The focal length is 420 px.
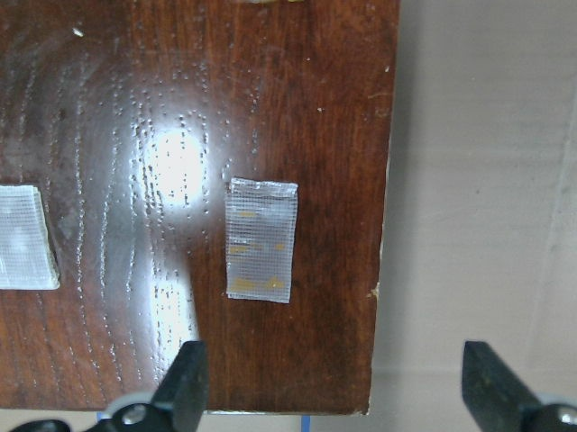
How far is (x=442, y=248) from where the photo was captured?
0.413 metres

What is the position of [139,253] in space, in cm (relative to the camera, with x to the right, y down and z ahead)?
(-7.3, 1.7, 20.2)

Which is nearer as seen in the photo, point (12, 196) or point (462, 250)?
point (12, 196)

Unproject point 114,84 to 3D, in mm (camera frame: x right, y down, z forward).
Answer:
(-76, -58, 180)

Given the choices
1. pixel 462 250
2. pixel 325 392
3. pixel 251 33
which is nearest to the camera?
pixel 251 33

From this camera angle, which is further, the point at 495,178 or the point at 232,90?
the point at 495,178

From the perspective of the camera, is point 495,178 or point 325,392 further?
point 495,178

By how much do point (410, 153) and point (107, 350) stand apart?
296mm

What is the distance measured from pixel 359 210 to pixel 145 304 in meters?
0.116

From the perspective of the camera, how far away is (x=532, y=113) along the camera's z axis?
0.375 m

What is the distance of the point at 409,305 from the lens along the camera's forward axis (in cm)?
43.0

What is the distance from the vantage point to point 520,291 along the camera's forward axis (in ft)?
1.399

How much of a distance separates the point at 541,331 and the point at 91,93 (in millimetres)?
472

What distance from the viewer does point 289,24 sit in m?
0.173

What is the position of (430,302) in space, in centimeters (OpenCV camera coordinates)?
(14.3, 8.8, 43.0)

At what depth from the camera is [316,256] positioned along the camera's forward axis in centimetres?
20.2

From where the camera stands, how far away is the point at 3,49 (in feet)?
0.578

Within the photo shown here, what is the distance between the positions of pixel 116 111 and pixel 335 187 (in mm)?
103

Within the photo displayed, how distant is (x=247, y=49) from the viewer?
0.577 ft

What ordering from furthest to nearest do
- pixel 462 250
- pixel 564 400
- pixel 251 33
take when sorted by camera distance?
1. pixel 564 400
2. pixel 462 250
3. pixel 251 33

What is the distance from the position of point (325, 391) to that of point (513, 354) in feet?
1.050

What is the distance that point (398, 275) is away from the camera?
42.1 cm

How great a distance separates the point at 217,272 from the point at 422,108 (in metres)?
0.262
